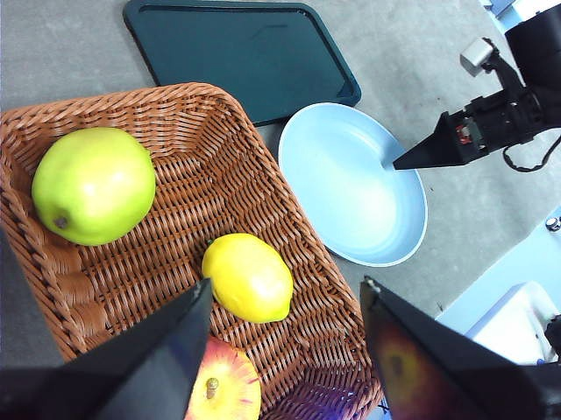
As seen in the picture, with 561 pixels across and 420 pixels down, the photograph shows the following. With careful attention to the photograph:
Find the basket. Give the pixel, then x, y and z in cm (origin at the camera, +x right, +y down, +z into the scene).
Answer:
(218, 166), at (-6.3, -4.1, 36.7)

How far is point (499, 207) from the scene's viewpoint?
59.9 cm

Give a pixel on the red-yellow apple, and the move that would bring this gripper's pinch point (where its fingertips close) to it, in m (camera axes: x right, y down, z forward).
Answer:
[223, 389], offset (-0.037, 0.079, 0.104)

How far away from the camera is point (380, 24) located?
65.0 centimetres

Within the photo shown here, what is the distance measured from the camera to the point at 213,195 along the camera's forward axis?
1.185 ft

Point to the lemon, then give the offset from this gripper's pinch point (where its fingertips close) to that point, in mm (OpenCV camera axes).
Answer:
(248, 276), offset (-27, 21, 151)

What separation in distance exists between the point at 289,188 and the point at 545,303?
1.448 feet

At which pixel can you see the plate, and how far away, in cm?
[351,188], 46.5 cm

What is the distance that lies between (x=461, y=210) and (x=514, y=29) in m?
0.267

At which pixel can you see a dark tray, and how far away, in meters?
(240, 52), 0.465 meters

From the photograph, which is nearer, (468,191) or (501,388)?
(501,388)

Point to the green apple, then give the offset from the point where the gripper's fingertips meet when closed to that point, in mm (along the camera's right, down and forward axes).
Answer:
(95,185), offset (-118, -43, 113)

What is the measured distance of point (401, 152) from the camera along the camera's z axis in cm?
49.9

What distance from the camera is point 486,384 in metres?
0.066

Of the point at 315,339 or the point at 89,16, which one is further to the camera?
the point at 89,16

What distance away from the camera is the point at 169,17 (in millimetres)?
434

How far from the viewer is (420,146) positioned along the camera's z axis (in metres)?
0.452

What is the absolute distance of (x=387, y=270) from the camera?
442mm

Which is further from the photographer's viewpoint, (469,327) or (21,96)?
(469,327)

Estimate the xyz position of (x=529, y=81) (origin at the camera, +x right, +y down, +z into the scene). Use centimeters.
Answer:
(21.5, -11.4, 35.4)

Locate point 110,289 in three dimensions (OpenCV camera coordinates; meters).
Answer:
(-0.127, 0.057, 0.288)

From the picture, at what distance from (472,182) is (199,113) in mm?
431

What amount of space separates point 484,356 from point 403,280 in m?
0.382
